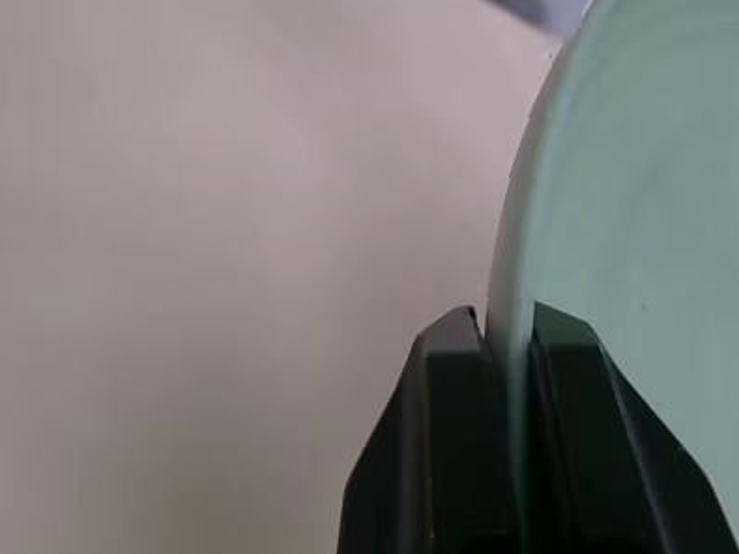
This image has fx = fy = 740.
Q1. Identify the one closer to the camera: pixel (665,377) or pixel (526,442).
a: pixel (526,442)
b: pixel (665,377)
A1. a

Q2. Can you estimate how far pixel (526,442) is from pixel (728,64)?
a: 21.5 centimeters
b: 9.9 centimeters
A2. b

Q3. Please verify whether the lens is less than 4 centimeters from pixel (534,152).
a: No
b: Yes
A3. a

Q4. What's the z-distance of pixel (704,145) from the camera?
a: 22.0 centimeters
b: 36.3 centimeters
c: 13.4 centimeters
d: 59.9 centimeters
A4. c

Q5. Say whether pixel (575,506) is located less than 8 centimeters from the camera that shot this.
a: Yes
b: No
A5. a

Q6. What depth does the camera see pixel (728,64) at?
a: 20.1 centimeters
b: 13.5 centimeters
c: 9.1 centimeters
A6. b

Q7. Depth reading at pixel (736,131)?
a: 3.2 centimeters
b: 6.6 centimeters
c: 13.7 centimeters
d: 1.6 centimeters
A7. c

